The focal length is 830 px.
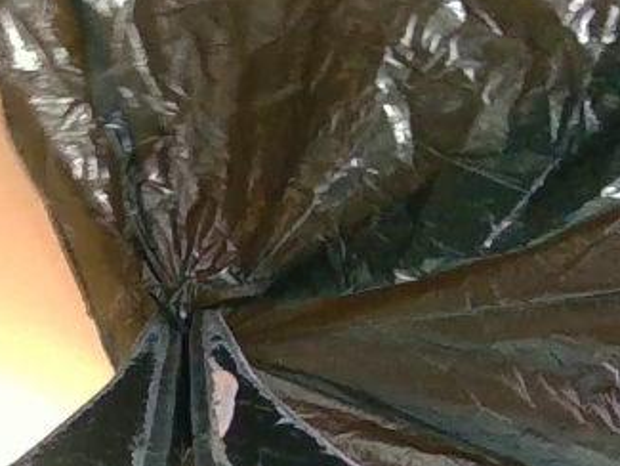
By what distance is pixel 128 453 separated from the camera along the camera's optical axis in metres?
0.082

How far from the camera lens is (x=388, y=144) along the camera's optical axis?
130mm

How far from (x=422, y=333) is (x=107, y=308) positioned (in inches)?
1.98

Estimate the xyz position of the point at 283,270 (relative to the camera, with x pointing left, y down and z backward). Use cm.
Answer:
(0.5, 0.6, -13.1)

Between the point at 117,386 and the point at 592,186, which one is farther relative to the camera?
the point at 592,186

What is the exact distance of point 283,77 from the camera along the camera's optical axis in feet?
0.430

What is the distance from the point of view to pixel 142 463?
0.261 ft

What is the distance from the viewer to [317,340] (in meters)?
0.133

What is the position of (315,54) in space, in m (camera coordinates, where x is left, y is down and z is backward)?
(0.000, -0.028, -0.131)

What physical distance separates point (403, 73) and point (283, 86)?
1.9cm

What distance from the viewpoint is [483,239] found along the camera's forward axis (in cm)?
13.3

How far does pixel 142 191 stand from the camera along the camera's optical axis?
0.127 metres

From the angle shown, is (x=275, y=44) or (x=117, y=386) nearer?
(x=117, y=386)

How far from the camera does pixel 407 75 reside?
130 mm

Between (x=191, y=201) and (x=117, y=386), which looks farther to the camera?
(x=191, y=201)

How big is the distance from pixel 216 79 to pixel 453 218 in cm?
4.3

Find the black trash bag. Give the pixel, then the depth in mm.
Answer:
(517,50), 128 mm

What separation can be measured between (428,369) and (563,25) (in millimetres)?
56
